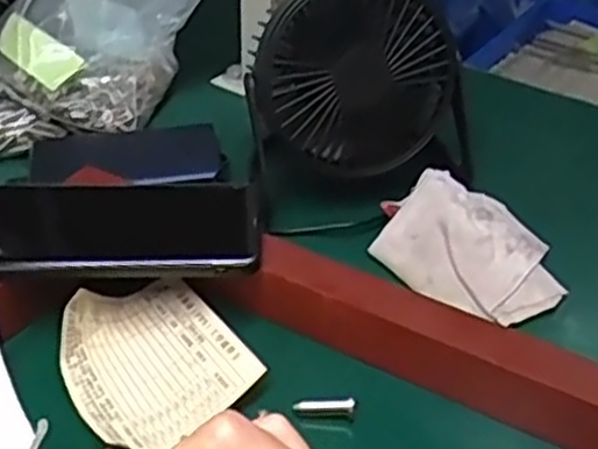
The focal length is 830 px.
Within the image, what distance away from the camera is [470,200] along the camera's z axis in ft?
1.68

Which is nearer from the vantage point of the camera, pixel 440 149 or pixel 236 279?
pixel 236 279

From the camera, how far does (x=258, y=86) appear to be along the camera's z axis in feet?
1.65

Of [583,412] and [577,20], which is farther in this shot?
[577,20]

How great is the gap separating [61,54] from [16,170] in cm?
9.2

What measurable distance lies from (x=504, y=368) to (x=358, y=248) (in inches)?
5.91

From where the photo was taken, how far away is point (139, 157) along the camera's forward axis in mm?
593

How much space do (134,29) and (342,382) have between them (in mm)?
349

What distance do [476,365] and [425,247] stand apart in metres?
0.12

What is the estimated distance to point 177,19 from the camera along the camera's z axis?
604mm

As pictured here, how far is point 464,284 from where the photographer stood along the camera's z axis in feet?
1.58

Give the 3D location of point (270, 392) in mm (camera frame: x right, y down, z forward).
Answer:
(-14, 83, 414)

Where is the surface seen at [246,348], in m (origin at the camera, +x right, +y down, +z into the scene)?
(-0.027, 0.064, 0.427)

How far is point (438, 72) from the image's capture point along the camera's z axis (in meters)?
0.54

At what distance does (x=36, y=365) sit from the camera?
422 millimetres

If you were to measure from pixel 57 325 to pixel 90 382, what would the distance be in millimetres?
34

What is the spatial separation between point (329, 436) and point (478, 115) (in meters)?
0.32

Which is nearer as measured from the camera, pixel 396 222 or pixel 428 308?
pixel 428 308

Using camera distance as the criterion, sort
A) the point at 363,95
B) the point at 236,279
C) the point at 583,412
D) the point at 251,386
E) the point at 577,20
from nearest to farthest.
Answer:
the point at 583,412, the point at 251,386, the point at 236,279, the point at 363,95, the point at 577,20

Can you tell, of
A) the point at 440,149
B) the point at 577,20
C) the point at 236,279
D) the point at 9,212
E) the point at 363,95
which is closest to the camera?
the point at 236,279

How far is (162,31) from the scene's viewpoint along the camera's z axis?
24.22 inches

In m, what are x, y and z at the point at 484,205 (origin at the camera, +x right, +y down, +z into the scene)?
(0.113, -0.012, 0.505)

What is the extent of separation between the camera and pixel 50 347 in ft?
1.40
